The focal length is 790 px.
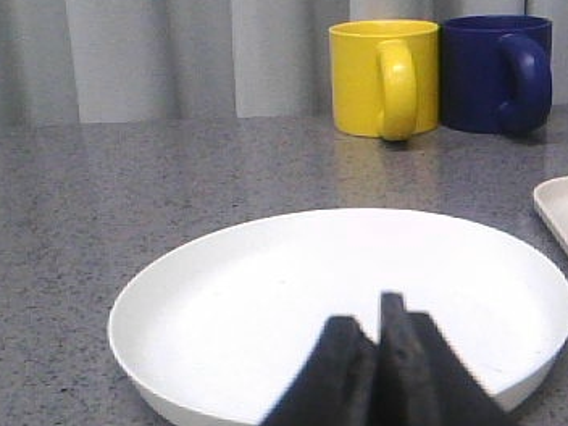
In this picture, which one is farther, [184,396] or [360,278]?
[360,278]

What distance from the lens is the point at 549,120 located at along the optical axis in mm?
632

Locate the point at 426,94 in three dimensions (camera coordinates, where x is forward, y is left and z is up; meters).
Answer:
(0.609, -0.112, 0.093)

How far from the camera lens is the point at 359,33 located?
658mm

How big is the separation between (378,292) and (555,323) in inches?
3.70

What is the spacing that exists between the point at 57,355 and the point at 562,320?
0.204 metres

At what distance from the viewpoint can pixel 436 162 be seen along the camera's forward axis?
1.796ft

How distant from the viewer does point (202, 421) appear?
0.262m

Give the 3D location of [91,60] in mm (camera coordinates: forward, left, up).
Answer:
(702, 164, 132)

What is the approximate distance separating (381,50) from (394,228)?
219 millimetres

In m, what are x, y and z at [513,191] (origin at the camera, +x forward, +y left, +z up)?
(0.480, -0.143, 0.013)

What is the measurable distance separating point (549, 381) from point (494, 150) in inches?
11.84

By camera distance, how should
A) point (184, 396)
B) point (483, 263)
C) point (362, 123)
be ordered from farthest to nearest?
point (362, 123) > point (483, 263) > point (184, 396)

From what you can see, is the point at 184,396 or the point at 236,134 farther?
the point at 236,134

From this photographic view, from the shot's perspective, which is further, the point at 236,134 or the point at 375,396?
the point at 236,134

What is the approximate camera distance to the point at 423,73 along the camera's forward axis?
0.600 meters

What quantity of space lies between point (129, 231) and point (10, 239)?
6.5 cm

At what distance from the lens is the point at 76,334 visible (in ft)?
1.173

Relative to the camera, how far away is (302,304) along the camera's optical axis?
1.197 ft

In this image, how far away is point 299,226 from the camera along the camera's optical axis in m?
0.415

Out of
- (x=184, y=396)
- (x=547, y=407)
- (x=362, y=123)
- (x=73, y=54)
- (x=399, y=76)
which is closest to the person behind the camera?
(x=547, y=407)

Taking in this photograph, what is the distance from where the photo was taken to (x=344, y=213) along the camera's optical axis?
0.416 m

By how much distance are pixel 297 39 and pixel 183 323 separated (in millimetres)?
397
